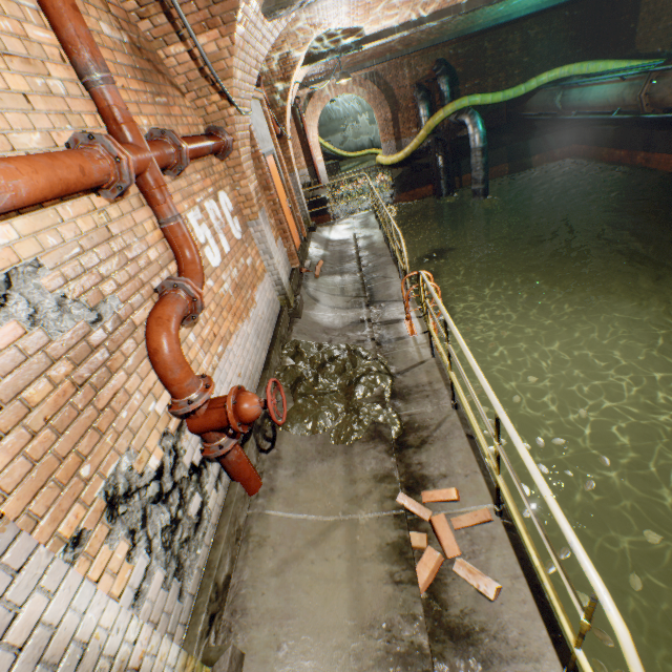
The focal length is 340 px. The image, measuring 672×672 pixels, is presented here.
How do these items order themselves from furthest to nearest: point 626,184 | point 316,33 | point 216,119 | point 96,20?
1. point 626,184
2. point 316,33
3. point 216,119
4. point 96,20

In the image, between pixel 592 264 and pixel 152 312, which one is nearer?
pixel 152 312

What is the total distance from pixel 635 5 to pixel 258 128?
17.6 metres

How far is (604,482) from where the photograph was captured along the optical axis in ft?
25.3

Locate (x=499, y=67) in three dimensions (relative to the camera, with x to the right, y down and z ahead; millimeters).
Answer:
(7661, -12588, 15766)

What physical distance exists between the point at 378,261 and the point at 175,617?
7.34 meters

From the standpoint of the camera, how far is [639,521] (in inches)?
276

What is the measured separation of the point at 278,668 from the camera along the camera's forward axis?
2178 millimetres

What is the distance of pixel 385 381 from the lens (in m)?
4.45

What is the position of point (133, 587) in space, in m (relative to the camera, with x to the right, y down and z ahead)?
(-1.10, 1.37, 1.83)

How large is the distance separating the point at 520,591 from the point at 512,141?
1907cm

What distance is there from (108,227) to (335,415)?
9.40ft

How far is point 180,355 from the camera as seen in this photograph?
2369 millimetres

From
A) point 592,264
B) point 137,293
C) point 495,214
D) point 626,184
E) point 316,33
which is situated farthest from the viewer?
point 495,214

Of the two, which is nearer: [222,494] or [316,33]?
[222,494]

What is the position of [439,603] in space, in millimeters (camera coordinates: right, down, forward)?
(761, 1967, 2473)

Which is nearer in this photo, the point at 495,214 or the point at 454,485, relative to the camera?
the point at 454,485

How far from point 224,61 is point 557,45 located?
19239mm

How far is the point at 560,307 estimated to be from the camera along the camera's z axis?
1345 cm

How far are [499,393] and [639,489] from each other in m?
3.82

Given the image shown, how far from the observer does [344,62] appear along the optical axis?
11359 millimetres

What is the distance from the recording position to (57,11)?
81.3 inches

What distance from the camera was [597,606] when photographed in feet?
19.4
